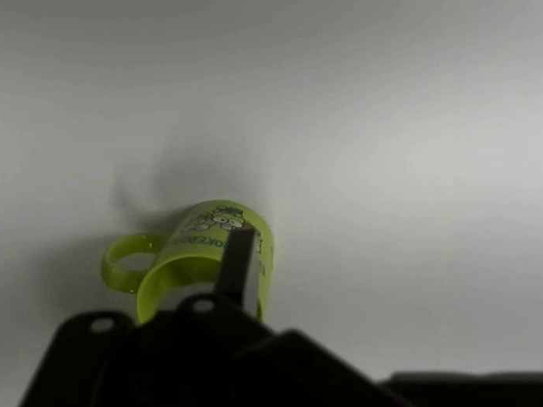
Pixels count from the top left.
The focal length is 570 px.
depth to the spot at (413, 251) (mm):
459
the spot at (125, 32) range from camera (mm):
418
dist the spot at (55, 207) to the mug seen at (213, 230) (mm):
153
distance the spot at (296, 347) to the spot at (413, 251) (mm):
380
which farther the spot at (296, 347) vs the spot at (536, 47):
spot at (536, 47)
farther item, the spot at (55, 207) vs the mug seen at (213, 230):
spot at (55, 207)
the spot at (256, 145) camera distance (mm):
439
sensor-to-spot at (158, 299) distance (mm):
421
